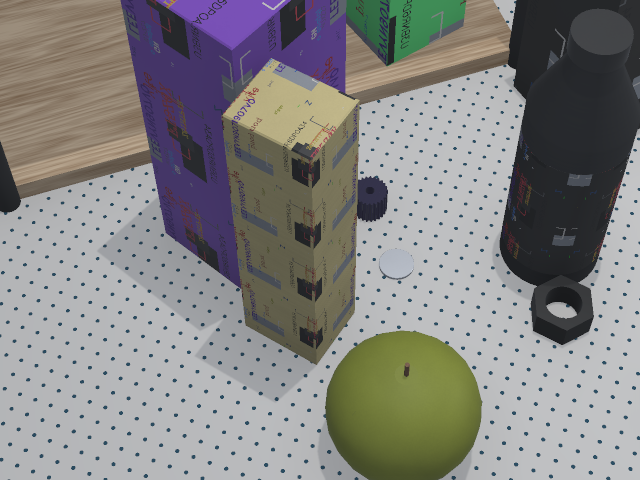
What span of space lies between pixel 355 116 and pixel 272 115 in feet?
0.129

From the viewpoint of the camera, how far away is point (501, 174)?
80.5cm

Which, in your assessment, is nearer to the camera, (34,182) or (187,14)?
(187,14)

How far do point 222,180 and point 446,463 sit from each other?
18.5cm

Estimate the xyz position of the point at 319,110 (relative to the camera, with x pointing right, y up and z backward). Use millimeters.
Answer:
(0, 59, -588)

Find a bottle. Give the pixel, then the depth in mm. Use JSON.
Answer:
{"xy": [572, 153], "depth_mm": 653}

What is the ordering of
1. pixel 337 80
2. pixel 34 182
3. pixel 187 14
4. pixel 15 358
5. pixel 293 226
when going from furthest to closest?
pixel 34 182
pixel 15 358
pixel 337 80
pixel 293 226
pixel 187 14

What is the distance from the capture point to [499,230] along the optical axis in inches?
30.76

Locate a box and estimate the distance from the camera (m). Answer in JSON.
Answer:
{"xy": [294, 206], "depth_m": 0.611}

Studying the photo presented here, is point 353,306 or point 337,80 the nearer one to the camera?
point 337,80

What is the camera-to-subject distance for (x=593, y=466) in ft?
2.281

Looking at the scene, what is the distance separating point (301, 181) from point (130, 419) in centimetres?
20.1

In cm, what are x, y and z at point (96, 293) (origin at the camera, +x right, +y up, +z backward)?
(-13.1, -3.1, -75.9)

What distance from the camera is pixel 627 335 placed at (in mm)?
740

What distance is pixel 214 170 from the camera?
67.4 cm

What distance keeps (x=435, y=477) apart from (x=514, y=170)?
174 mm

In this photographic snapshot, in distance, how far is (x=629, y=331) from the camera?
74.1cm

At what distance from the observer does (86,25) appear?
86.0 cm

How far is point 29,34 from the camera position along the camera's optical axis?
0.856 meters
